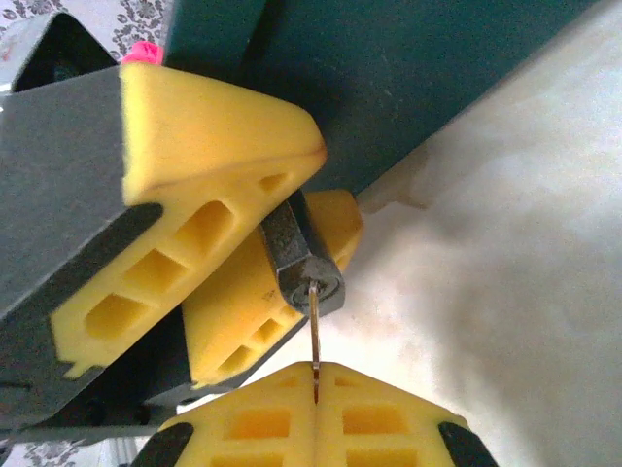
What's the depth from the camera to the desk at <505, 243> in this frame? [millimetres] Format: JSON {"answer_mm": 99}
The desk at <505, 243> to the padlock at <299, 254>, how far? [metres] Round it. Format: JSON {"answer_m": 0.06}
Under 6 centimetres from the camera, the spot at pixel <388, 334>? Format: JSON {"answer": false}
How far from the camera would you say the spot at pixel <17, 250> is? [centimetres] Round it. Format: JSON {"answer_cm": 6}
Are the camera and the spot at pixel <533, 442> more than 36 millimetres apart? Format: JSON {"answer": true}
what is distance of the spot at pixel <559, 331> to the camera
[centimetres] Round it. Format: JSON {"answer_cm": 8}
